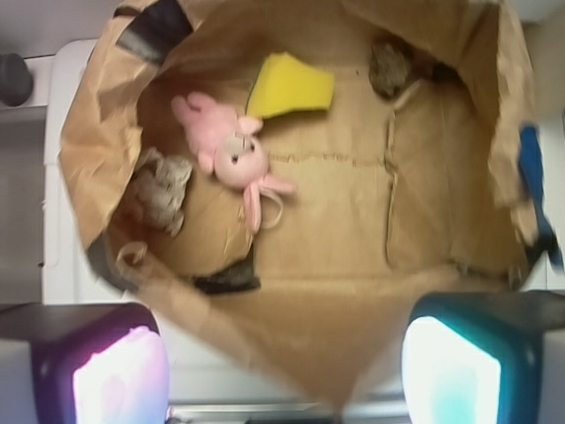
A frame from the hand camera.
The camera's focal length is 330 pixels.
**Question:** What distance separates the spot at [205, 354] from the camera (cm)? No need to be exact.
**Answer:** 25 cm

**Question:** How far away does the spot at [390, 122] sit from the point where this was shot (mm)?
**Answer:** 255 mm

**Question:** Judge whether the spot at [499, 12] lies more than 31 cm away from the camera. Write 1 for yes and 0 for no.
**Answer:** 0

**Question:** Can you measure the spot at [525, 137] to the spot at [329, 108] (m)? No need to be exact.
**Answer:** 0.14 m

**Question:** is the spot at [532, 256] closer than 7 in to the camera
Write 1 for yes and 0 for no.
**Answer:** 1

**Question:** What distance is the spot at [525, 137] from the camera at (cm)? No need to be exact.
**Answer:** 15 cm

